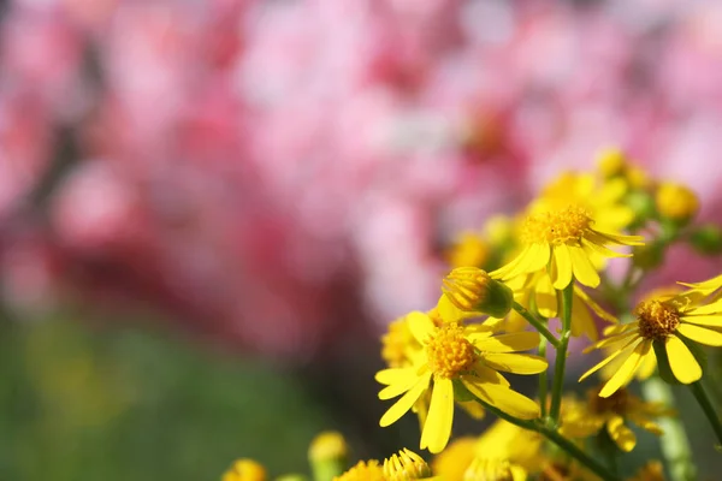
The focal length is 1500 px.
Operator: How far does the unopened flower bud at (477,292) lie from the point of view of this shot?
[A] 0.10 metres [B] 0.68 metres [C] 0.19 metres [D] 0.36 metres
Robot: C
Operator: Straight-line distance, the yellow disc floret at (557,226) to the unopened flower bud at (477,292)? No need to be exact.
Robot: 0.02 metres
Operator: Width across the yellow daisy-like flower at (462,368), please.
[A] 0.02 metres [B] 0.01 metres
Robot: A
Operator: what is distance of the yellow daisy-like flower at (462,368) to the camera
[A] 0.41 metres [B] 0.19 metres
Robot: B
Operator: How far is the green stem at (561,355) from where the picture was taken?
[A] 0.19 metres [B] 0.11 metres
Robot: A
